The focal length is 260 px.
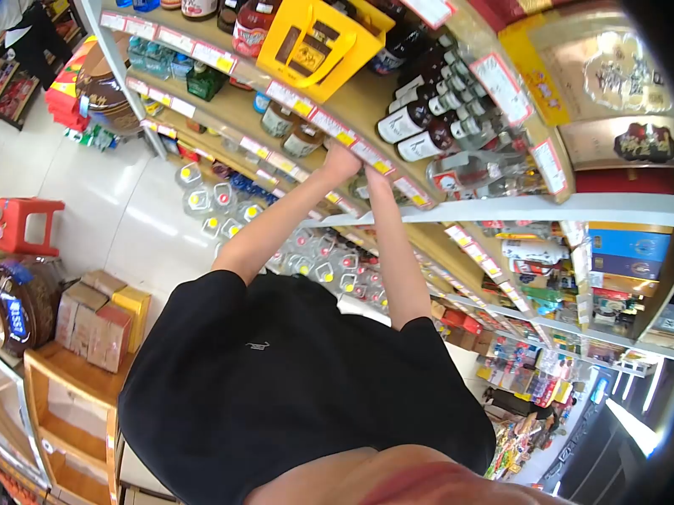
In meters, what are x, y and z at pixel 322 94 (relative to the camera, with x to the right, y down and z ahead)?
(-0.017, -0.253, 0.359)

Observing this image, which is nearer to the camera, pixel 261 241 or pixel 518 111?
pixel 518 111

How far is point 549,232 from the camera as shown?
0.444 m

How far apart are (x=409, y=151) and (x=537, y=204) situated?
248 mm

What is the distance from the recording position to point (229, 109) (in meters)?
0.569

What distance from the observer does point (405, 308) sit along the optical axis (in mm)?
462

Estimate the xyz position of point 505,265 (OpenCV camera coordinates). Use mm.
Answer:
(546, 39, 701)

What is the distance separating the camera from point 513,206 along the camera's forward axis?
1.222 feet

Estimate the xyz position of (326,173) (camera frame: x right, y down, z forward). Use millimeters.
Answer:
(-19, -156, 491)

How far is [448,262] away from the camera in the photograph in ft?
3.211

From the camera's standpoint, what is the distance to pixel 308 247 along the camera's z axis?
4.644 feet

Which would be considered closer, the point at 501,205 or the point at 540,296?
the point at 501,205

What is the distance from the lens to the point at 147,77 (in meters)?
0.437

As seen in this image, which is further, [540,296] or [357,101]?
[540,296]

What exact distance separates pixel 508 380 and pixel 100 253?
4.030 meters

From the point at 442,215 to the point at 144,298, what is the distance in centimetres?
142.2

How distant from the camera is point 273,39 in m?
0.265

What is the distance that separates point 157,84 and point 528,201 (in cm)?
89.3

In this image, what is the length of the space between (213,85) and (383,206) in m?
0.511

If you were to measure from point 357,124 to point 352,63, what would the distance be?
15.1 cm

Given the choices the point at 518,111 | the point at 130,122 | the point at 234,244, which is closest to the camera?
the point at 518,111

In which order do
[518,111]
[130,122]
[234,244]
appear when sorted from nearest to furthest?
1. [518,111]
2. [234,244]
3. [130,122]

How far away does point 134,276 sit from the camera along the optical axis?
47.04 inches
